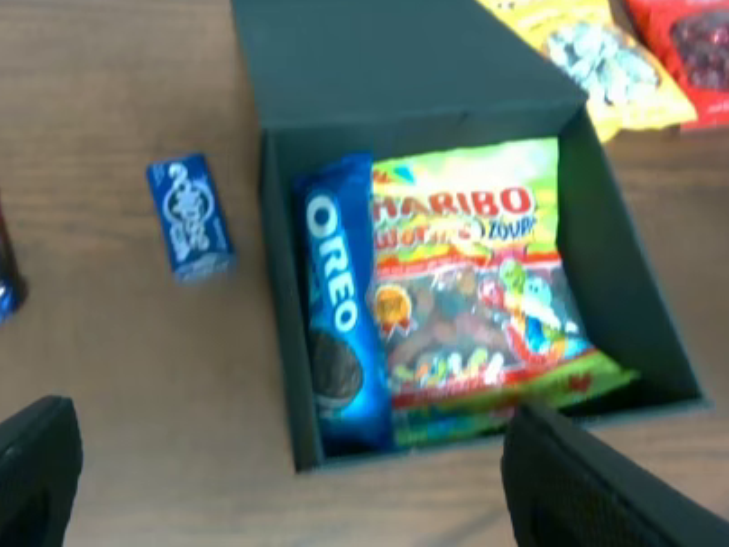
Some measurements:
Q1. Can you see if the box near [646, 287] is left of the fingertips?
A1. no

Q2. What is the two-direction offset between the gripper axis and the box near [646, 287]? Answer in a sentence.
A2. Go 7.7 in to the right and 3.9 in down.

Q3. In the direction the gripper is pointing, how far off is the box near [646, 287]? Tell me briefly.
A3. About 7.8 in along the axis.

